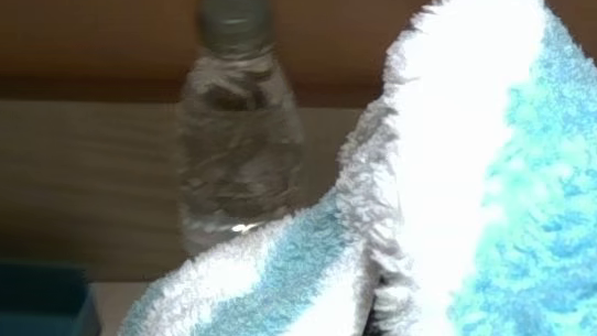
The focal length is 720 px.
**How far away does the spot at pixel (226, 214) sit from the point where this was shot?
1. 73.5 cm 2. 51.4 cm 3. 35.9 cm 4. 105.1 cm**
3

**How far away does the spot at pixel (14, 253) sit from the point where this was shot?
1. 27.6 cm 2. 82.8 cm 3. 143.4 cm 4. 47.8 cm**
4

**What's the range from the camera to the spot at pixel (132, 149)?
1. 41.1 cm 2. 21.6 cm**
1

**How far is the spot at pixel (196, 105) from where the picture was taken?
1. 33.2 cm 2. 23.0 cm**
1

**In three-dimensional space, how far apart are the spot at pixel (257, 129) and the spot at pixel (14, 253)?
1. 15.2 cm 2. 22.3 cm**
2

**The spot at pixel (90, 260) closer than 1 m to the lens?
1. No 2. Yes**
2

